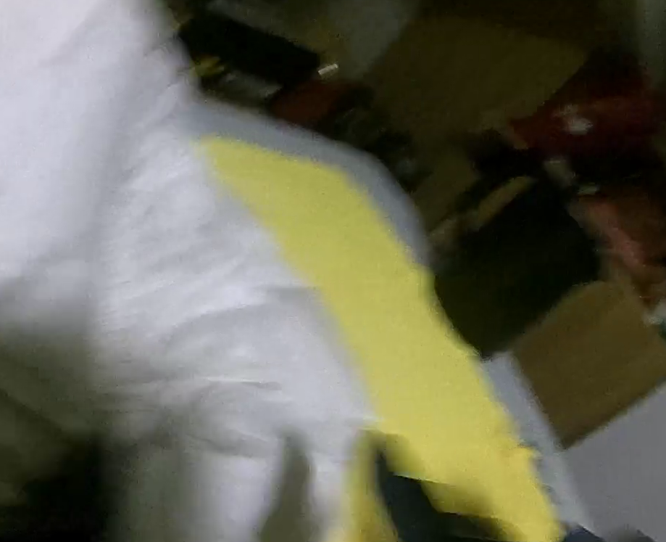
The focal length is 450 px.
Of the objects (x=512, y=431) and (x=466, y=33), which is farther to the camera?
(x=466, y=33)

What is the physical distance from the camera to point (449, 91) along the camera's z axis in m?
1.90

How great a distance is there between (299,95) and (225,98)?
0.30 metres

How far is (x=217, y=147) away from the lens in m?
0.43

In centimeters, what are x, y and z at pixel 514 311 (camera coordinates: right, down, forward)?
(23.6, 4.6, 54.1)

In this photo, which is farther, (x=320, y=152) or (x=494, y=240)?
(x=320, y=152)

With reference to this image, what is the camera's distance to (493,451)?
1.542 feet

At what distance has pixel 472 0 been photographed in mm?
1828

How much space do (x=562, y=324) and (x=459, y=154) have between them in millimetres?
830

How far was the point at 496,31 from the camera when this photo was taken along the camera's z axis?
1.76 metres

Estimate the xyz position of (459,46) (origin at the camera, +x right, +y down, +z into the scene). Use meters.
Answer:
(0.644, -1.060, 1.874)

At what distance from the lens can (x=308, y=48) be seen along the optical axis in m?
1.42

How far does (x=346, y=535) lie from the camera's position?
0.26 meters

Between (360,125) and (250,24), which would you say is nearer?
(250,24)

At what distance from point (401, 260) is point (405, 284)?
0.05 meters

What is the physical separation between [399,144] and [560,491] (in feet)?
4.97

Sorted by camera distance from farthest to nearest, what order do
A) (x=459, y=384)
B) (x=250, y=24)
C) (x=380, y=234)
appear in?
1. (x=250, y=24)
2. (x=380, y=234)
3. (x=459, y=384)

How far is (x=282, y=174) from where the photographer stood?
19.61 inches

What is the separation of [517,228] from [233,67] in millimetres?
1163

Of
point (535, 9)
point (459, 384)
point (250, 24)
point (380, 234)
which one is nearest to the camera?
point (459, 384)

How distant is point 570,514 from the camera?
1.877 ft

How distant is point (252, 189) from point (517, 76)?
175.9 cm

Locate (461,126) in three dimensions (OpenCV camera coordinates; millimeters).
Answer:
(592, -641, 1861)
